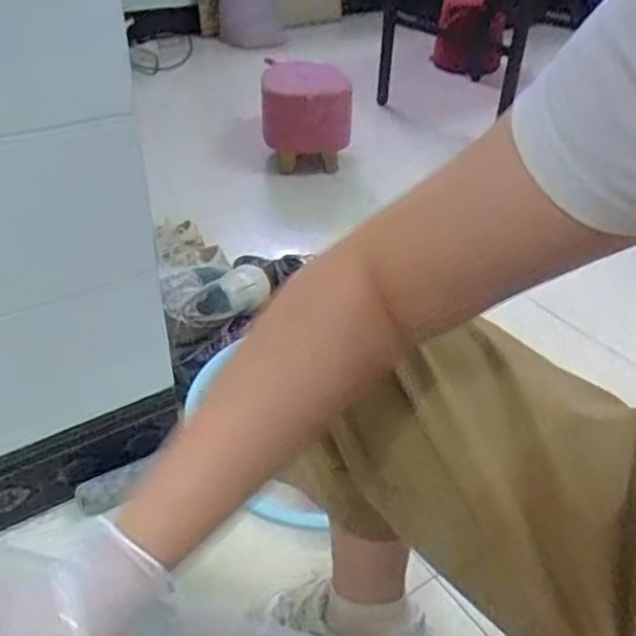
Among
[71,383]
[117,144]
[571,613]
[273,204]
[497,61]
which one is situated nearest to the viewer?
[571,613]

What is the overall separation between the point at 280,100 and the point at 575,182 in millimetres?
1613

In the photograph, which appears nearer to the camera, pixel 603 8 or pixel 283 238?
pixel 603 8

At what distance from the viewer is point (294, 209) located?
191.0cm

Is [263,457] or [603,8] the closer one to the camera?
[603,8]

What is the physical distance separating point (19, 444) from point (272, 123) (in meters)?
1.224

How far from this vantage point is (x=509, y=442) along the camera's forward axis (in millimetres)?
457

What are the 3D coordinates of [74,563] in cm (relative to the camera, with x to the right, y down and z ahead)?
(-11.8, 11.9, 31.6)

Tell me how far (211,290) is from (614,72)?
0.888 meters

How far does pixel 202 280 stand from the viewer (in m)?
1.220

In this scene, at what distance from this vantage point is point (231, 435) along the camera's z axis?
0.344 m

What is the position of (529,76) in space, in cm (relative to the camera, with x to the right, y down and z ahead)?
(70.3, -80.5, 216.0)

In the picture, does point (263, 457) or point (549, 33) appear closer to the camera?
point (263, 457)

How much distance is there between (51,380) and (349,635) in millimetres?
469

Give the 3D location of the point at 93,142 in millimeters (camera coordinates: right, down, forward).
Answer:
(-248, -194, 712)

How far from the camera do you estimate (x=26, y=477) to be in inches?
33.87

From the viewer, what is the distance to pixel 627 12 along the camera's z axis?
24.9cm

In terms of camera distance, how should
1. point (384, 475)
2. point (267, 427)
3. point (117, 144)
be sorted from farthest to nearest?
point (117, 144) > point (384, 475) > point (267, 427)

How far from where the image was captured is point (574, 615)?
41.8 centimetres

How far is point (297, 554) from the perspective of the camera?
820 mm

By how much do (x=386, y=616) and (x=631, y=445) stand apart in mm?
345

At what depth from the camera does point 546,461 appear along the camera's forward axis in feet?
1.480

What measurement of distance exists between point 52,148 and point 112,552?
1.637 ft
